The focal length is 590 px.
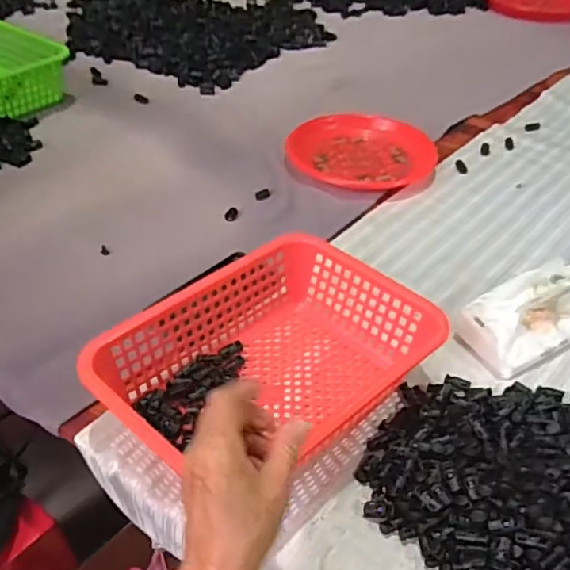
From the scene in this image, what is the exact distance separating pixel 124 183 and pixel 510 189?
21.59 inches

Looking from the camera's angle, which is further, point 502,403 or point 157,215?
point 157,215

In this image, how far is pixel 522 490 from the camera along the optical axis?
1.489ft

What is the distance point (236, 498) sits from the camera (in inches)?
12.68

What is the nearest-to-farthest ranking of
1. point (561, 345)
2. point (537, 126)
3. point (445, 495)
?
point (445, 495)
point (561, 345)
point (537, 126)

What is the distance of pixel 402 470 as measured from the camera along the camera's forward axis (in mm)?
499

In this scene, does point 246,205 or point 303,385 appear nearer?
point 303,385

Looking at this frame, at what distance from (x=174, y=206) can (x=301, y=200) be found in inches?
6.79

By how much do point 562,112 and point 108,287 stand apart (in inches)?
33.64

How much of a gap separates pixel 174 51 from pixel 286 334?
722 millimetres

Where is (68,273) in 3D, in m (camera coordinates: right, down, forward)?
(-0.258, -0.003, 0.731)

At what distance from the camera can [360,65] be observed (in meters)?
1.254

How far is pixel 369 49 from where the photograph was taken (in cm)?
130.9

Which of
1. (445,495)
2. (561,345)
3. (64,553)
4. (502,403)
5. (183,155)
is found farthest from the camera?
(183,155)

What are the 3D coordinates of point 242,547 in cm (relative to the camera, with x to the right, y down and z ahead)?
(-2.5, 15.2, 31.6)

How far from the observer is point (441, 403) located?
564 mm

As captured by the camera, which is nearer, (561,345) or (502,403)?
(502,403)

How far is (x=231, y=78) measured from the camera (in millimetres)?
1163

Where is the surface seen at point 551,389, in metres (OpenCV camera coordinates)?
(0.272, 0.112, 0.591)

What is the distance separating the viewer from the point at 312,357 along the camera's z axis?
0.626 metres

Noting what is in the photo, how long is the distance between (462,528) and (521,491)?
56mm

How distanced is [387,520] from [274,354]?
22.3cm

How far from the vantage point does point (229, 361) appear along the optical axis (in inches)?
24.04
